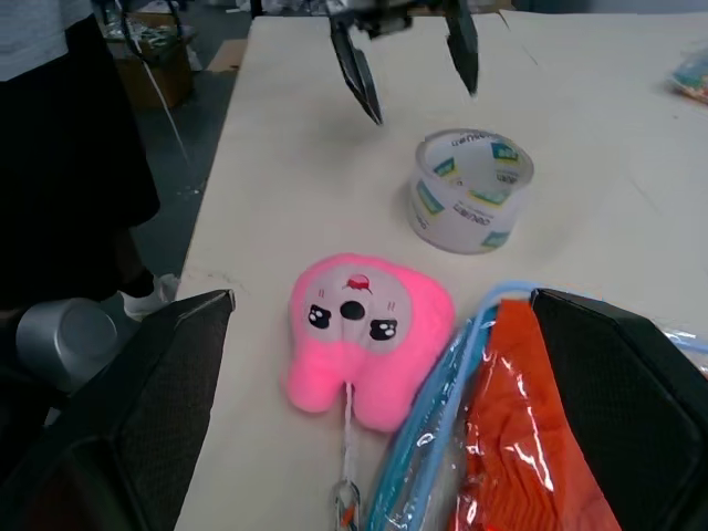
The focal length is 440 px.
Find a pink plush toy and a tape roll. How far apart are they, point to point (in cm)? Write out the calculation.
Pink plush toy: at (372, 323), depth ~ 23.1 cm
Tape roll: at (490, 163), depth ~ 33.9 cm
Difference in the image plane ~ 14.7 cm
Depth difference = 33.9 - 23.1 = 10.8 cm
Distance = sqrt(difference in the image plane**2 + depth difference**2) = sqrt(14.7**2 + 10.8**2) = 18.2 cm
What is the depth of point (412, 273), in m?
0.252
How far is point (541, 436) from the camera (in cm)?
20.8
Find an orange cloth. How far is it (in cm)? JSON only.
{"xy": [529, 481], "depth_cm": 19.4}
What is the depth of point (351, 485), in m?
0.216
